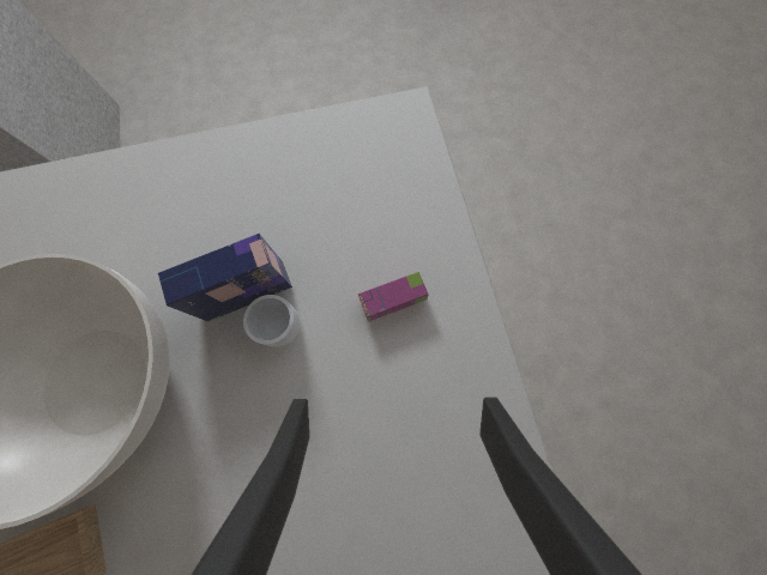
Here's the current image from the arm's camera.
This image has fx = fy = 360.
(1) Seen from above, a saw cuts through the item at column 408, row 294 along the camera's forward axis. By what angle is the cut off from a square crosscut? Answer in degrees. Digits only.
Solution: 21
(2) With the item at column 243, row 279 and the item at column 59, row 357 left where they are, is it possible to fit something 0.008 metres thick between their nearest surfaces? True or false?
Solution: true
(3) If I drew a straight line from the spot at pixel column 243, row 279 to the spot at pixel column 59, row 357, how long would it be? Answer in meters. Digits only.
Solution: 0.186
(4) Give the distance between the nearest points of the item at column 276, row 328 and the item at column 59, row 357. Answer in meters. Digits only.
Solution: 0.054
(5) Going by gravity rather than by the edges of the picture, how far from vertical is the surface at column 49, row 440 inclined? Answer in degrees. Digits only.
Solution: 57
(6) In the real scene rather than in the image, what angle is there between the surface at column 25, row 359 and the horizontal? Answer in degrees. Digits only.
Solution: 37
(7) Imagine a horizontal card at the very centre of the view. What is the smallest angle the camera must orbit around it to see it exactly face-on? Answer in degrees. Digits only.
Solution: 16
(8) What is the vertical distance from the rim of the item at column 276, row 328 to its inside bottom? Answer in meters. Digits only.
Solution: 0.022
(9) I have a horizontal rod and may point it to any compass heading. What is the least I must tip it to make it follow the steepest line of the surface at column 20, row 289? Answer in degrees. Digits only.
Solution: 68
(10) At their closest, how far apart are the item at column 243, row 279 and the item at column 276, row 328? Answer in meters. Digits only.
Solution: 0.006
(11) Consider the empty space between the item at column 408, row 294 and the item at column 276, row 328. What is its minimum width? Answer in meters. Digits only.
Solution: 0.053
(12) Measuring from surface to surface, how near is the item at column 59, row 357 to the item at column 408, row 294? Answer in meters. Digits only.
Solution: 0.145
